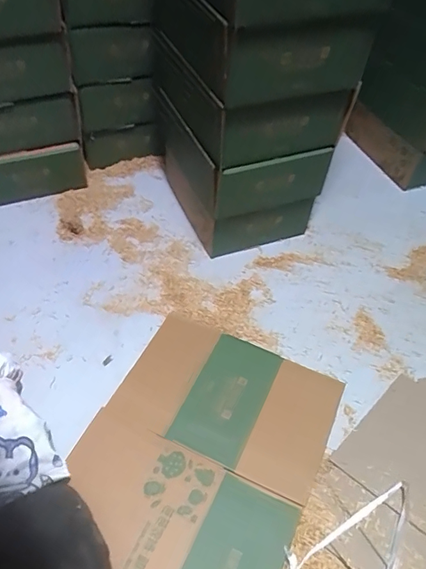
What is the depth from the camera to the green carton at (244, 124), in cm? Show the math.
Edges: (155, 81), (339, 137)
Real size parallel to the image plane ≈ 30.0 cm
Apparent size = sqrt((339 - 155)^2 + (137 - 81)^2) = 192 px
Focal length ≈ 440 px
Distance = focal length * real size / apparent size = 440 * 30.0 / 192 = 68.8 cm
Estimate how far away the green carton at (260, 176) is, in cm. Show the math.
Edges: (159, 111), (329, 168)
Real size parallel to the image plane ≈ 30.6 cm
Apparent size = sqrt((329 - 159)^2 + (168 - 111)^2) = 179 px
Distance = focal length * real size / apparent size = 440 * 30.6 / 179 = 75.2 cm
